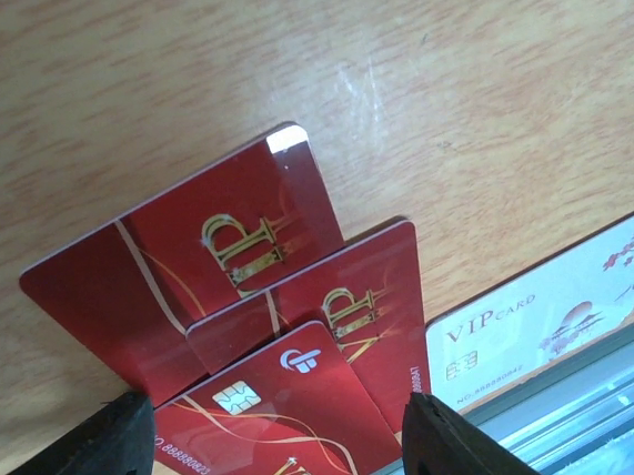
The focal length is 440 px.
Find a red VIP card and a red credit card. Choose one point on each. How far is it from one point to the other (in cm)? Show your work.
Red VIP card: pixel (284, 427), depth ≈ 11.8 cm
Red credit card: pixel (250, 221), depth ≈ 7.9 cm
Offset in the image plane ≈ 5.3 cm
Depth offset = 11.8 − 7.9 = 3.9 cm
Total distance = √(offset in the image plane² + depth offset²) = √(5.3² + 3.9²) = 6.6 cm
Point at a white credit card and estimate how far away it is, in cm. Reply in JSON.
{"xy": [575, 296], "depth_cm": 13.8}
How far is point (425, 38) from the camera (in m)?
0.072
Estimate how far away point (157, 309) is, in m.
0.083
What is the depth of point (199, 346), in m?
0.091
